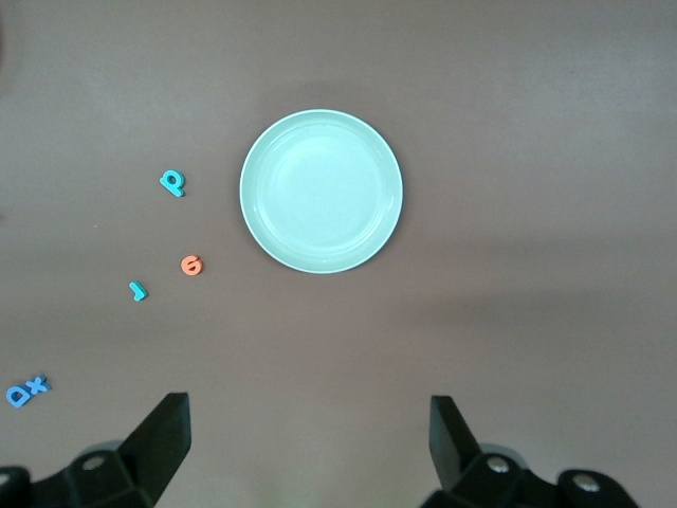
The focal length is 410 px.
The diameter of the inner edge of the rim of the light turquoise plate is 18.7 cm.
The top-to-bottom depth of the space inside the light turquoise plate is 2.1 cm.
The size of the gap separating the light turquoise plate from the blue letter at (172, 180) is 7.5 cm.
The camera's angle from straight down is 13°.
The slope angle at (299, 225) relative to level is 1°.
